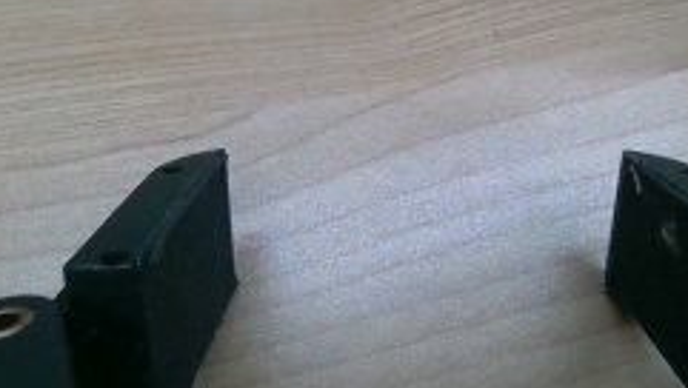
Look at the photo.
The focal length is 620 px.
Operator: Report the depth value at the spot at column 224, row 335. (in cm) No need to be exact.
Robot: Somewhere near 10 cm.
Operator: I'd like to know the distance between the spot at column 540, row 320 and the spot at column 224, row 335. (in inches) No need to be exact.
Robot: approx 2 in
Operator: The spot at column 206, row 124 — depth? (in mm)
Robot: It's roughly 123 mm from the lens.
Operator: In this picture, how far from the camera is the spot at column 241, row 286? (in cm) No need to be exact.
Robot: 11 cm from the camera.
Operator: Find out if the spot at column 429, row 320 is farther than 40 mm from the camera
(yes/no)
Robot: Yes
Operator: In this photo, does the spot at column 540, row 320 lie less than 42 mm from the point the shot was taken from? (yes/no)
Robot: No
